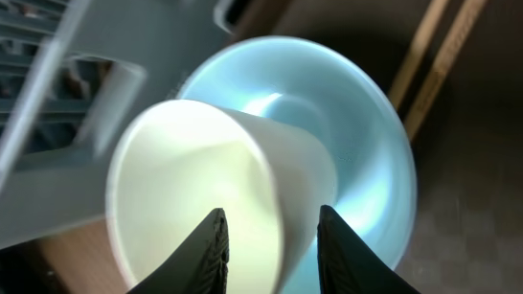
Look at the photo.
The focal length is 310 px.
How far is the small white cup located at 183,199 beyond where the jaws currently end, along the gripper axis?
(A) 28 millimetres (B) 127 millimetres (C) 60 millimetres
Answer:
(A)
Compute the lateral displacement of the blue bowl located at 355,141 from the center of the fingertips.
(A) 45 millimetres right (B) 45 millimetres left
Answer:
(A)
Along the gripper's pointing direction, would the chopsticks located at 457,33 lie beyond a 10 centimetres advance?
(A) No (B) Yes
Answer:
(A)
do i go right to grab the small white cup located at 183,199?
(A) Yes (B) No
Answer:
(B)
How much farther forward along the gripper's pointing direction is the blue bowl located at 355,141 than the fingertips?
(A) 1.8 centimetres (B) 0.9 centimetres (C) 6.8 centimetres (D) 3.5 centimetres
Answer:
(C)
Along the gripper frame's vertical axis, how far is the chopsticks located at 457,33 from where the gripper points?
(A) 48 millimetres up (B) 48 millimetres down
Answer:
(A)
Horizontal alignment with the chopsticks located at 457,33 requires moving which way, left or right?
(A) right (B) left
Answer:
(A)
